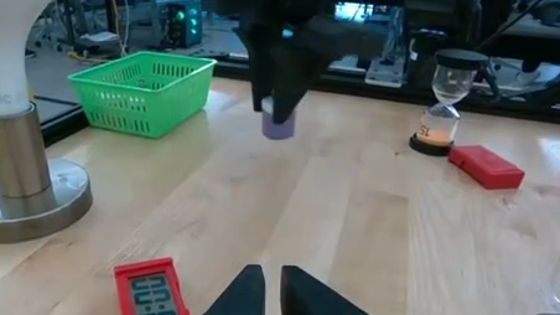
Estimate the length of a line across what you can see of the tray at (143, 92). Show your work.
Physical size ~ 16.0 cm
Opposite edges: (71, 84), (206, 102)
Size in pixels = sqrt((206 - 71)**2 + (102 - 84)**2) = 136 px
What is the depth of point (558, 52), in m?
0.764
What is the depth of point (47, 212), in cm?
27.8
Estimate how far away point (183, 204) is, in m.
0.325
